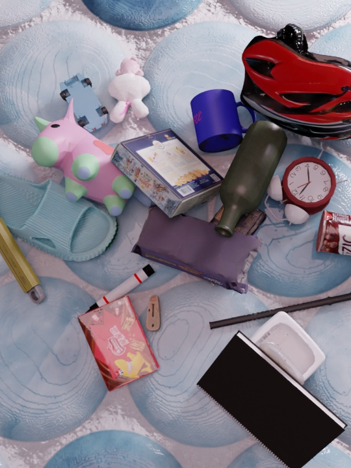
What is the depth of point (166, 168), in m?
0.975
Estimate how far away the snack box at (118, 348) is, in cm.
97.7
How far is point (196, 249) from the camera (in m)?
0.955
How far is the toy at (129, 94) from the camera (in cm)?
108.1
